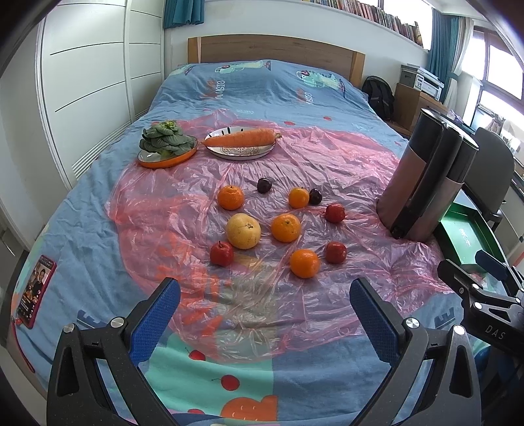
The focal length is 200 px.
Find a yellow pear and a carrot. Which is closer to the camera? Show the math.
Yellow pear: pixel (242, 229), depth ≈ 27.6 cm
Carrot: pixel (261, 136), depth ≈ 48.6 cm
Compare the depths: 27.6 < 48.6
Closer: yellow pear
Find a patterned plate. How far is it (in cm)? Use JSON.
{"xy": [248, 153], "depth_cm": 47.8}
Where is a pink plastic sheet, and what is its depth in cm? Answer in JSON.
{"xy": [248, 311], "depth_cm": 22.3}
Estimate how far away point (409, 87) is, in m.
1.179
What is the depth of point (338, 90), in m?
1.098
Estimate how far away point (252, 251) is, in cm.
28.9
